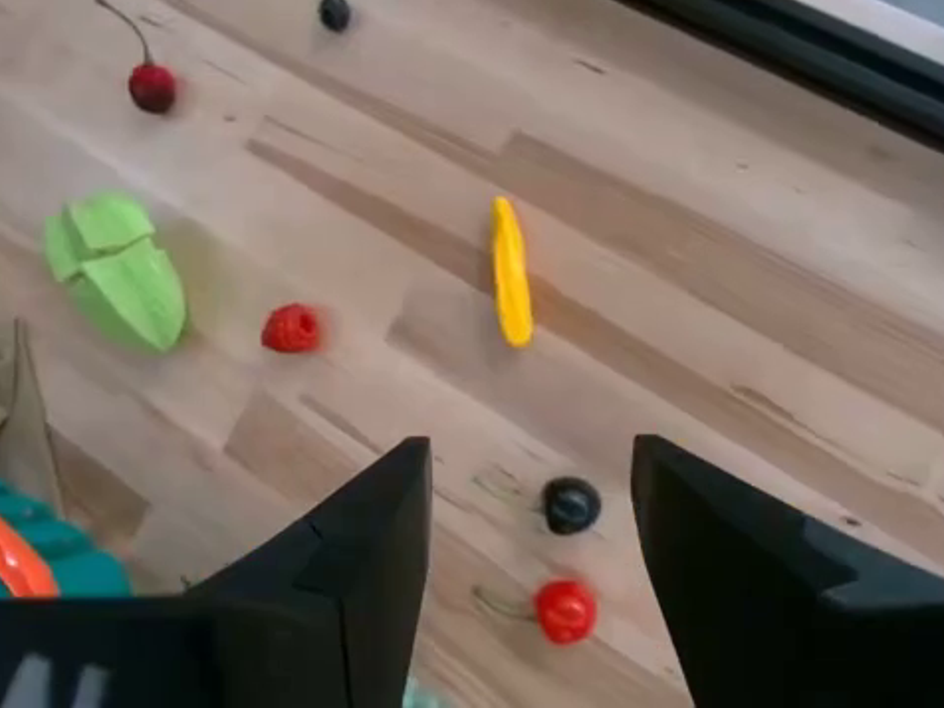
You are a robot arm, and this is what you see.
(1) What direction, left or right, puts the gripper in line with the dark berry seen at (x=570, y=508)?
Solution: Going by the photo, right.
(2) To get the tool pointing straight at the cherry, which way do I go and by how much?
Solution: I'd say 172 millimeters left and 69 millimeters up.
(3) Where is the red ball left-right relative to the gripper fingers, and how far?
Solution: It comes to 25 millimeters right.
(4) What is the remaining forward travel for the fingers to reach the red berry seen at (x=290, y=330)?
Solution: Estimated 180 millimeters.
(5) Follow the gripper's pointing line: does it get within 42 millimeters of the red berry seen at (x=290, y=330)?
Solution: no
(6) Self-check: in my camera frame, up or down to aim at the dark berry seen at (x=570, y=508)?
Solution: Move down in the image.
(7) If the end effector travels 66 millimeters straight along where it's pointed, does it stop short of the red ball?
Solution: yes
